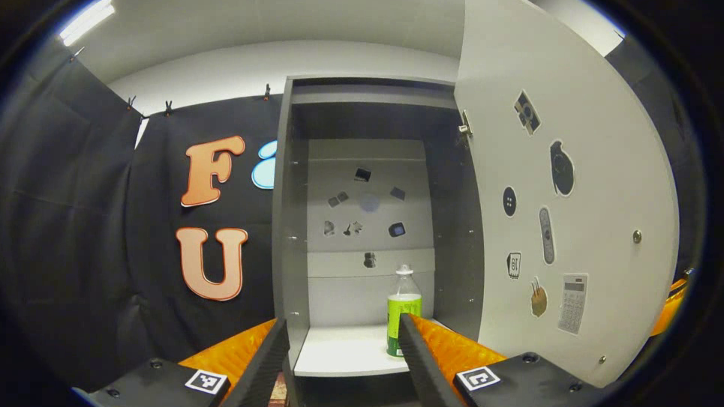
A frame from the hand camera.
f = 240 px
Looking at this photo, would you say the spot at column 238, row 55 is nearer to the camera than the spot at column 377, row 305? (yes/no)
no
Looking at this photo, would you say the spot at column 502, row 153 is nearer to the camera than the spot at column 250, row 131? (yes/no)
yes
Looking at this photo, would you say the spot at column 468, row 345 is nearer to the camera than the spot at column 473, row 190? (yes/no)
yes
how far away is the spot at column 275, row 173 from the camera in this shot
373 millimeters
